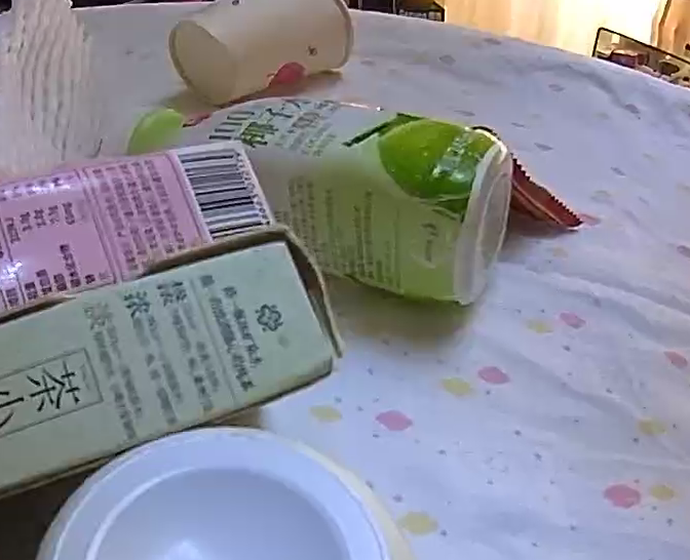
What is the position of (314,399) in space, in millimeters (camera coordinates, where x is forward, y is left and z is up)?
(180, 9, -34)

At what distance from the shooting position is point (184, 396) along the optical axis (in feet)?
0.338

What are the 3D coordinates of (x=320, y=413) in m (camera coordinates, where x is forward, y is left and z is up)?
(0.175, 0.007, -0.038)

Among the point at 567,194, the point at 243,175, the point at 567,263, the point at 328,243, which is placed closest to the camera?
the point at 243,175

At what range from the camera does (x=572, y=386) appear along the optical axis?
0.192m

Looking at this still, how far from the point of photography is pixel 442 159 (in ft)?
0.598

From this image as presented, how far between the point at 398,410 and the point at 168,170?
0.092 m

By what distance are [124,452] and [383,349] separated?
111 millimetres

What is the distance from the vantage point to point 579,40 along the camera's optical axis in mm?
2476

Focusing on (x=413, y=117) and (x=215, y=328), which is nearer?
(x=215, y=328)

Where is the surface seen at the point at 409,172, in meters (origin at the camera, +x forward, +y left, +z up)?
(0.180, -0.019, 0.031)

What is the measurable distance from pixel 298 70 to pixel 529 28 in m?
2.572

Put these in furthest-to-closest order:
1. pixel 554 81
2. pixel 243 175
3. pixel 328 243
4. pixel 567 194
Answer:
pixel 554 81, pixel 567 194, pixel 328 243, pixel 243 175

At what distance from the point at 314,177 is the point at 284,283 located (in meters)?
0.081

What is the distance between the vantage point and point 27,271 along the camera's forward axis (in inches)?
4.91

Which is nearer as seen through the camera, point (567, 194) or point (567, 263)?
point (567, 263)

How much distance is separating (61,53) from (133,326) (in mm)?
185

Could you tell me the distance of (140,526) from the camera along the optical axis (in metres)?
0.087

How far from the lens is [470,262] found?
183 mm

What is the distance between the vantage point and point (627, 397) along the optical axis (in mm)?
190

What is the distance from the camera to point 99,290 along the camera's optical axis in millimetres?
103

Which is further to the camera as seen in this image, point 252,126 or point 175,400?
point 252,126

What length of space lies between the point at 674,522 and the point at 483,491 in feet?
0.199
